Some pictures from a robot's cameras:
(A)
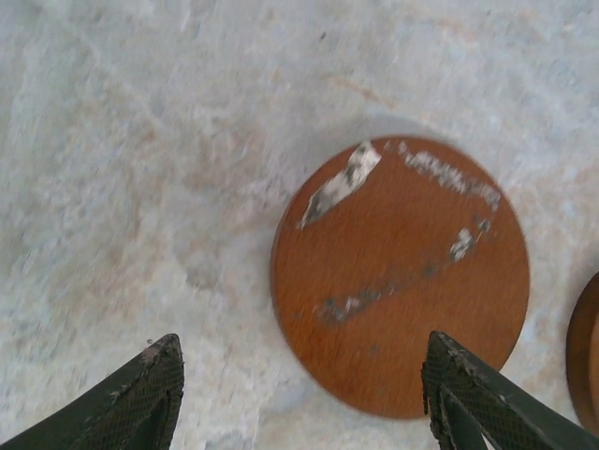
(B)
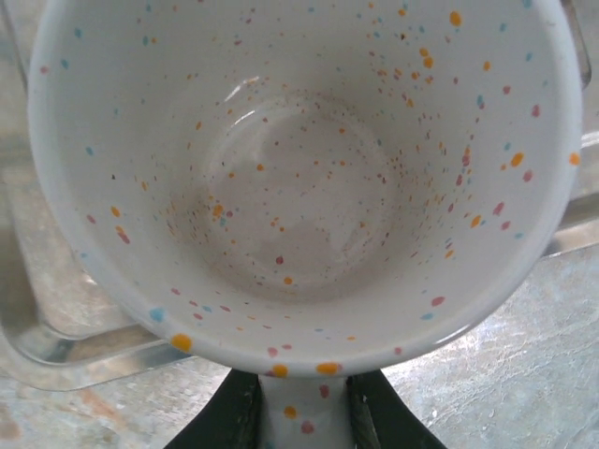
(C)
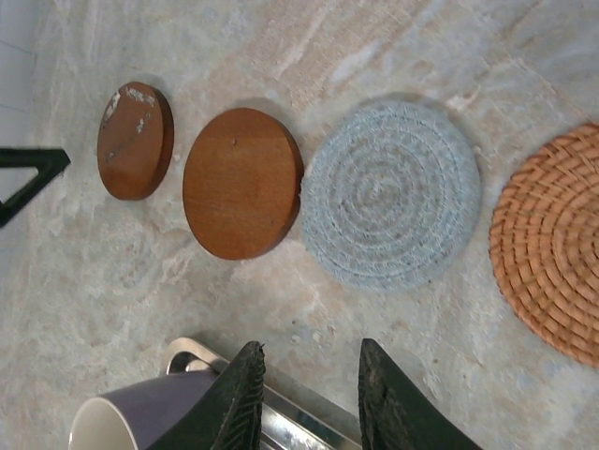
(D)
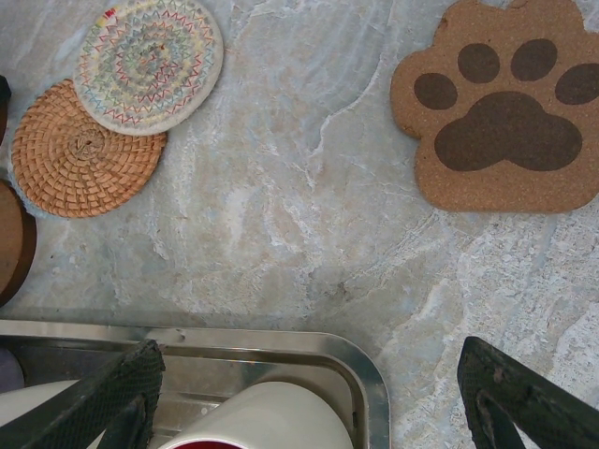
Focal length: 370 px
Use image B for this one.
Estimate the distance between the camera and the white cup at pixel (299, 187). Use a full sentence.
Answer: The distance between the camera and the white cup at pixel (299, 187) comes out to 150 mm.
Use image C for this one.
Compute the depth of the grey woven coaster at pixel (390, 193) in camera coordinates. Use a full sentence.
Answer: From the lens, the grey woven coaster at pixel (390, 193) is about 202 mm away.
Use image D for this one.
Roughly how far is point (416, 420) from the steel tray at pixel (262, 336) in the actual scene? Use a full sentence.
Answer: The Euclidean distance from point (416, 420) to the steel tray at pixel (262, 336) measures 92 mm.
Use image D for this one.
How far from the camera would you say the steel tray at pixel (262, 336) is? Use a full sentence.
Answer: The distance between the camera and the steel tray at pixel (262, 336) comes out to 208 mm.
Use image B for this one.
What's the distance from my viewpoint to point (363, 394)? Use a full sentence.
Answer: The distance between the camera and point (363, 394) comes out to 64 mm.
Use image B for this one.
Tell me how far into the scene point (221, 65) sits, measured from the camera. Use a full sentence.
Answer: Point (221, 65) lies at roughly 117 mm from the camera.
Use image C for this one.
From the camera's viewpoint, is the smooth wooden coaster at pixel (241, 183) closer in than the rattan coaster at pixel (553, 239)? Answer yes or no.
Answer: No.
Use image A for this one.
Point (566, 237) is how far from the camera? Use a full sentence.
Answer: Point (566, 237) is at a depth of 173 mm.
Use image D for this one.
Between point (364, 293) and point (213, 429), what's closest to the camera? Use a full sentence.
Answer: When point (364, 293) and point (213, 429) are compared by distance to the camera, the closer is point (213, 429).
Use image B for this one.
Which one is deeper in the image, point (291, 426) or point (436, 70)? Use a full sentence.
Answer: Measured from the camera, the farther of point (436, 70) and point (291, 426) is point (436, 70).
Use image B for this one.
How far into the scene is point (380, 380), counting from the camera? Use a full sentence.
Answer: Point (380, 380) is at a depth of 68 mm.
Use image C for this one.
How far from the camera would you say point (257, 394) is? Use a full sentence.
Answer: The camera sees point (257, 394) at a depth of 82 mm.
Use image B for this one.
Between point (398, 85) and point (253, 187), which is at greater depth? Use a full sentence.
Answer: Of point (398, 85) and point (253, 187), the one sitting further away is point (253, 187).
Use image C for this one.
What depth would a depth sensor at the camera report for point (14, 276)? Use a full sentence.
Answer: Judging by eye, point (14, 276) is 513 mm from the camera.
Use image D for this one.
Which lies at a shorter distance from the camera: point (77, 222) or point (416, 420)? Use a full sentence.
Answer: Point (77, 222) and point (416, 420) differ in depth, and the closer of them is point (416, 420).
